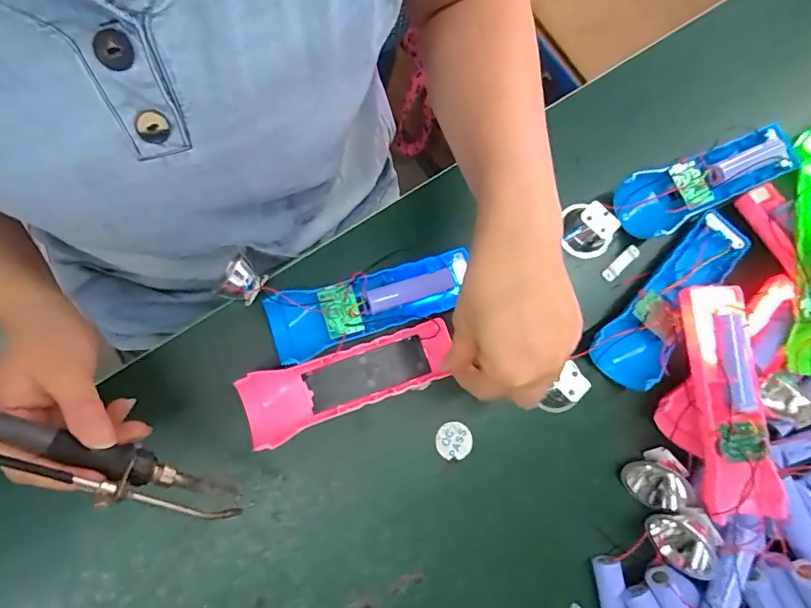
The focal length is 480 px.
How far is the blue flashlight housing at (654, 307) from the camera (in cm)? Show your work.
Endpoints: (740, 231), (608, 379)
Physical size ≈ 15.5 cm
Apparent size = √((740 - 608)² + (379 - 231)²) = 198 px
Depth = focal length · physical size / apparent size = 480 · 15.5 / 198 = 37.6 cm
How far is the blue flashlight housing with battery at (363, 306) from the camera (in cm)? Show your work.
Endpoints: (268, 327), (464, 277)
Physical size ≈ 14.6 cm
Apparent size = √((464 - 268)² + (327 - 277)²) = 202 px
Depth = focal length · physical size / apparent size = 480 · 14.6 / 202 = 34.7 cm
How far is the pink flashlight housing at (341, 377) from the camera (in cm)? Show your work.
Endpoints: (243, 411), (450, 346)
Physical size ≈ 15.5 cm
Apparent size = √((450 - 243)² + (411 - 346)²) = 217 px
Depth = focal length · physical size / apparent size = 480 · 15.5 / 217 = 34.3 cm
